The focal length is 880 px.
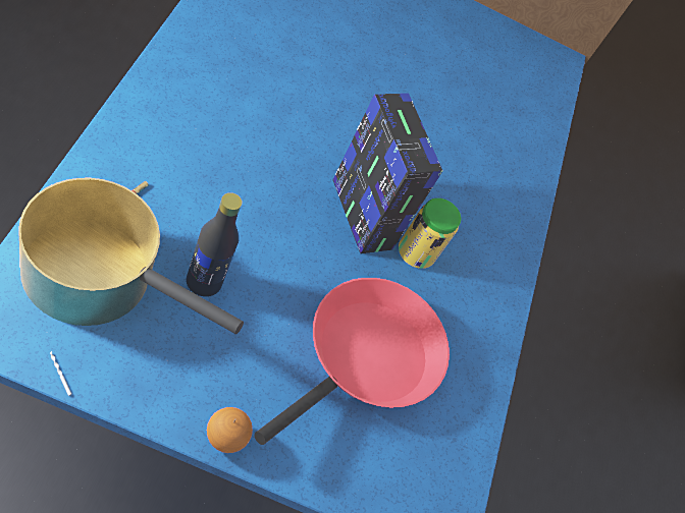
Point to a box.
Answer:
[385,172]

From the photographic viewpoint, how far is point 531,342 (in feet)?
8.86

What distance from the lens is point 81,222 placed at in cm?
145.1

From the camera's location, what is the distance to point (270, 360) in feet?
4.67

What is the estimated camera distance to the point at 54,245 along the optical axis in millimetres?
1414

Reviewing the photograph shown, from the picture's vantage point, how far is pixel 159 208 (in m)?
1.52

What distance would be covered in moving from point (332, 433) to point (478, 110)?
842 millimetres

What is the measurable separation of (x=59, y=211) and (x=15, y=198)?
3.680 feet

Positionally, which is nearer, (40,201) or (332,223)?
(40,201)

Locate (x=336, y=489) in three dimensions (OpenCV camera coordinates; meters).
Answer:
(-0.008, 0.355, 1.341)

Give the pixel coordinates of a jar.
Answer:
(429, 233)

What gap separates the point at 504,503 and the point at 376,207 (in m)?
1.22

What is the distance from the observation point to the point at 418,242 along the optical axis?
155.6 centimetres

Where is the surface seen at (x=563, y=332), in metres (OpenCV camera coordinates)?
(0.700, 0.241, 2.761)

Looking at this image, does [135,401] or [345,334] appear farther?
[345,334]

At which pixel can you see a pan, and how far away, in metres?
(372, 348), 1.489 metres

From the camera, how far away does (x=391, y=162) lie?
1442mm

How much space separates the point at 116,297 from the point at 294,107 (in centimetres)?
60.1

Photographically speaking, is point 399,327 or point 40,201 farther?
point 399,327

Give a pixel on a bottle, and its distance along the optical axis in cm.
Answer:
[215, 248], 133.6 cm

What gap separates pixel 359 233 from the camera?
62.43 inches
